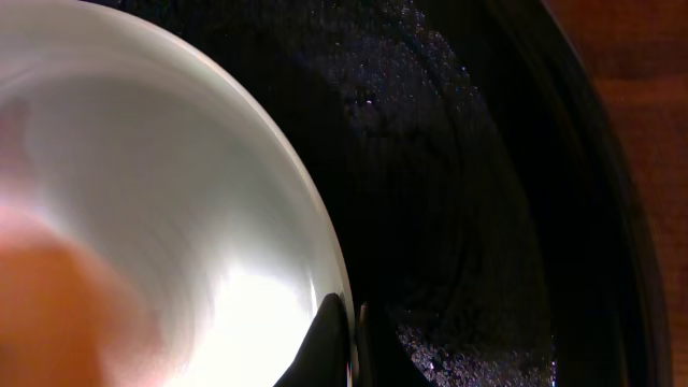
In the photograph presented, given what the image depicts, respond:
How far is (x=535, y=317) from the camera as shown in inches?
3.92

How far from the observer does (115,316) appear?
11.3 cm

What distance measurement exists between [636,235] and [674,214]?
0.01 metres

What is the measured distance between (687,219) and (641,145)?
0.94 inches

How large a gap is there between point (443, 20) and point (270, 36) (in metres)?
0.05

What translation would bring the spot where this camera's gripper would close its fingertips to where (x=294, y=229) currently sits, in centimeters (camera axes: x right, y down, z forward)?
(-1.3, -2.4, 0.7)

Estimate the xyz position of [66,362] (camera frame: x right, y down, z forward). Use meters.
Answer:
(-0.093, 0.058, 0.117)

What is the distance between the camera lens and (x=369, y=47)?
4.01 inches

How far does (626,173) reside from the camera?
0.10 meters

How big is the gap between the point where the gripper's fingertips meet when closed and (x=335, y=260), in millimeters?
16

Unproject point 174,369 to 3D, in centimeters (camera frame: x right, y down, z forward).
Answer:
(-5.4, 5.7, 11.1)

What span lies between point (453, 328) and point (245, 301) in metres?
0.06

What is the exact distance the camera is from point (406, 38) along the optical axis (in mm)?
100

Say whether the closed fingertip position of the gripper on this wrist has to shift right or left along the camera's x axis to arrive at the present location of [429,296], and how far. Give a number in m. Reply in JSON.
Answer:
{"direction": "right", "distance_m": 0.027}

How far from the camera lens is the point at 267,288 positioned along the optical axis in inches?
4.11

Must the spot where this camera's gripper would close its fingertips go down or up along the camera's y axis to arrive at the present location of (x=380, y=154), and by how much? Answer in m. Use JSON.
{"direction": "up", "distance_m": 0.046}

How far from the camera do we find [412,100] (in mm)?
101

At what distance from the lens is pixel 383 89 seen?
102mm

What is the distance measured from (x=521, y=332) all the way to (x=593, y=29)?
0.288 ft

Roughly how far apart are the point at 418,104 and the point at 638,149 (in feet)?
0.20

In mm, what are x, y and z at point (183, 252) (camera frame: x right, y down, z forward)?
(-49, 19, 108)

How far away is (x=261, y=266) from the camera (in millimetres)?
104
